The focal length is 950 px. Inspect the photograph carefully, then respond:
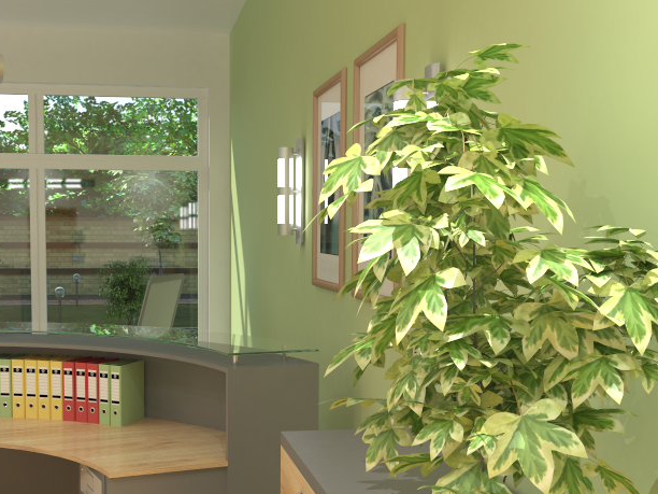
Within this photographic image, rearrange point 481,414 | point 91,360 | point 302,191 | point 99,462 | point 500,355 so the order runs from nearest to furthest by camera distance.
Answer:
point 481,414 < point 500,355 < point 99,462 < point 91,360 < point 302,191

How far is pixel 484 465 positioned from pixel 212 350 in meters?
2.33

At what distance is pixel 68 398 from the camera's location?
174 inches

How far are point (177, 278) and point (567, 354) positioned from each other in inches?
236

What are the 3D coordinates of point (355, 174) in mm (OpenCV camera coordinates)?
(43, -119, 1599)

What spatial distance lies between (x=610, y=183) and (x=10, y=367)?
11.0ft

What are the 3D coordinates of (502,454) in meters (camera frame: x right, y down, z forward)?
(0.25, 0.30, 1.39)

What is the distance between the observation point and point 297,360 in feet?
13.0

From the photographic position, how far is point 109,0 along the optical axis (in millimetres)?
7929

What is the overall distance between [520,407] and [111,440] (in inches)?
113

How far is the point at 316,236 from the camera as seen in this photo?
4929mm

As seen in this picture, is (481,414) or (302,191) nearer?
(481,414)

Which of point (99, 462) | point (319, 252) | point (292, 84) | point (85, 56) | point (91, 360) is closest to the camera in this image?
point (99, 462)

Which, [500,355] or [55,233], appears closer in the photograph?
[500,355]

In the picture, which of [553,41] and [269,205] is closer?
[553,41]

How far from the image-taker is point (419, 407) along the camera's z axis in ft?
5.10

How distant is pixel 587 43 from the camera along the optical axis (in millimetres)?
2053

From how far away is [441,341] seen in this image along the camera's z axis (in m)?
1.45

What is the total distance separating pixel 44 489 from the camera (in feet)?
15.5

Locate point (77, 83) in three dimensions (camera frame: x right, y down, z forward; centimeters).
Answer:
(-238, -155, 904)

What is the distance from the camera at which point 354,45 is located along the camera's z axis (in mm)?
4142

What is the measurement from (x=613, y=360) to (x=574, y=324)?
0.25ft

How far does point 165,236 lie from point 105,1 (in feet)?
7.78
